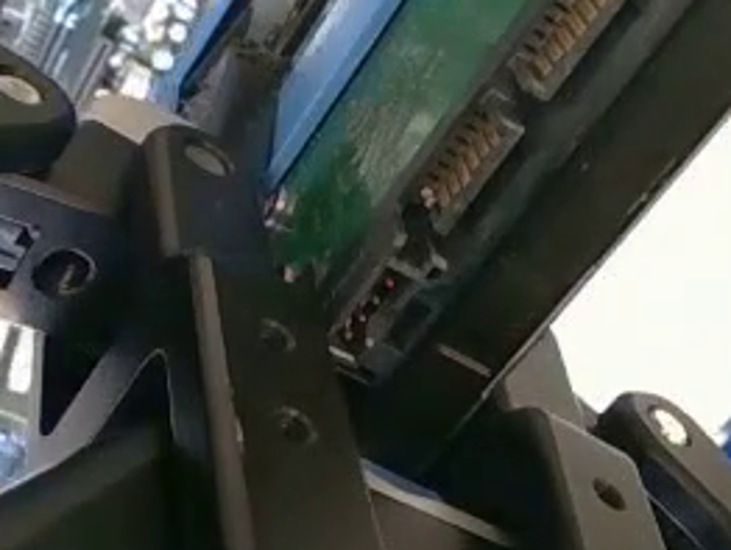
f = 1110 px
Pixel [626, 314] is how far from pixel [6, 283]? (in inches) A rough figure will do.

The straight-line distance between pixel [6, 283] and pixel [626, 314] is 22 inches.

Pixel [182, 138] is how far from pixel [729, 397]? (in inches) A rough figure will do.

The straight-line distance between pixel [729, 397] and pixel [182, 138] is 25 inches.

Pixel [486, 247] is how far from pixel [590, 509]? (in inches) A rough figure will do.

The straight-line distance between pixel [590, 509] and pixel [486, 247] is 1 inch.

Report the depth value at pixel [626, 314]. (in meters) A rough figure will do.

Pixel [626, 314] sits 0.64 meters from the camera.

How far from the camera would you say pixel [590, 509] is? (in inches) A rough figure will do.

Pixel [590, 509] lies at roughly 4 inches from the camera.

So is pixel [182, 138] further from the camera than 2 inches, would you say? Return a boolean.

True

